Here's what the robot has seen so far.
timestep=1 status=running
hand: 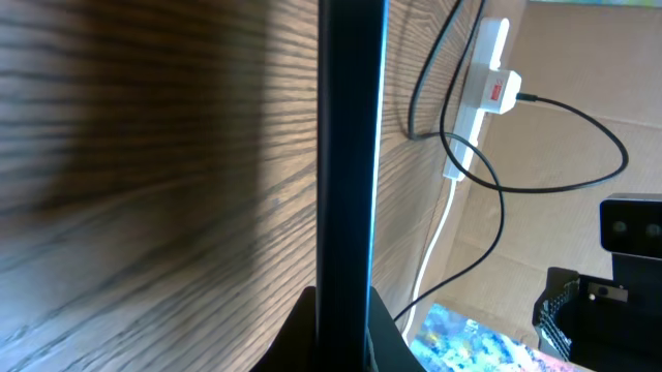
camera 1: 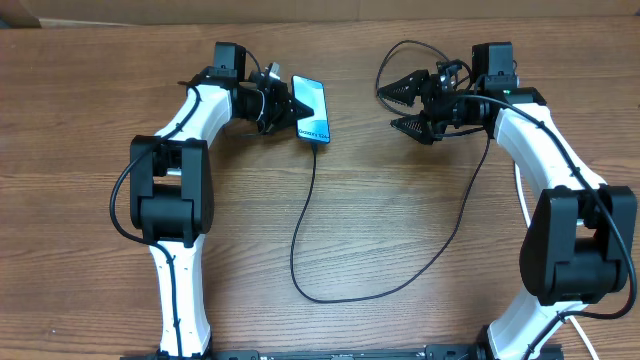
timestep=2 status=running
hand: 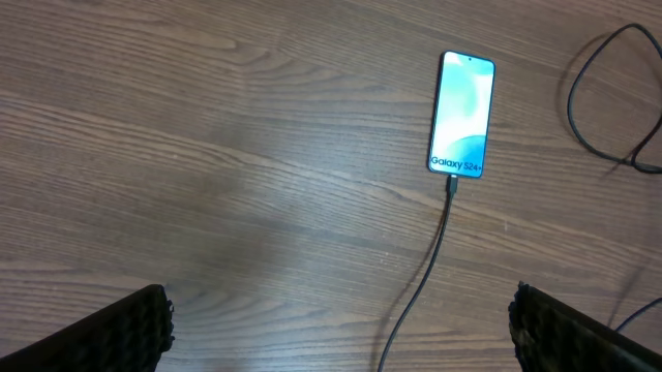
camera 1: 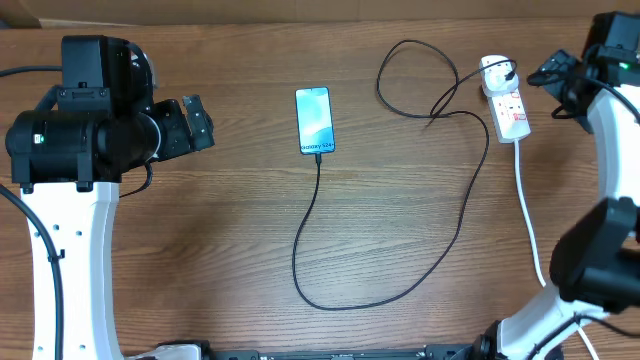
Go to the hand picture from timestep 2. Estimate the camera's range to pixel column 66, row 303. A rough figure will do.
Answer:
0.35 m.
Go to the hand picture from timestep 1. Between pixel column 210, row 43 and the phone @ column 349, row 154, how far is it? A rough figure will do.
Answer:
0.07 m.
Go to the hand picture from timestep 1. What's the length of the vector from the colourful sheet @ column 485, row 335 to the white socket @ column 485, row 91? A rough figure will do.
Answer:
0.80 m.
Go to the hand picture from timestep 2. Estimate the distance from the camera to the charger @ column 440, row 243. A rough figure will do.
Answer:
0.43 m.
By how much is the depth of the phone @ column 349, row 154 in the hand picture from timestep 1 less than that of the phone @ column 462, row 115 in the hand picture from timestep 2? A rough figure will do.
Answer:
0.38 m.
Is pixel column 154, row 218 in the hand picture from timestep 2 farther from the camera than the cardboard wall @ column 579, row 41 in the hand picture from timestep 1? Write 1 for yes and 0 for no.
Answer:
0
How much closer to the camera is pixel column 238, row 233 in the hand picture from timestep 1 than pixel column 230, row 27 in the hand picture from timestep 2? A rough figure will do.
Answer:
0.25 m.
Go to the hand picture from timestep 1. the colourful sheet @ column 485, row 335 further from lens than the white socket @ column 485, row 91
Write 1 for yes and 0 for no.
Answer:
1
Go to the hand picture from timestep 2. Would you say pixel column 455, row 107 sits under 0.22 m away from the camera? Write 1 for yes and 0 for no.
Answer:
0
